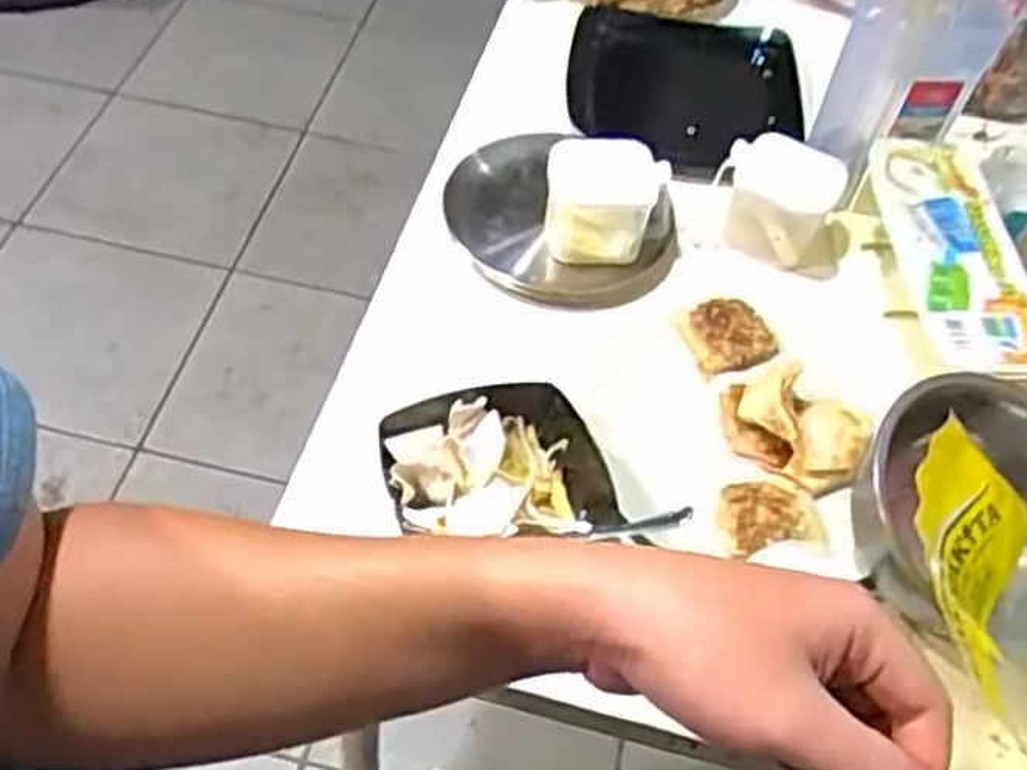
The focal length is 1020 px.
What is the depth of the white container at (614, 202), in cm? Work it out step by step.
Edges: (546, 175), (671, 175)
Physical span ≈ 10.3 cm
Span in the image = 671 - 546 = 125 px
Depth = focal length · physical span / span in the image = 1020 · 10.3 / 125 = 84.0 cm
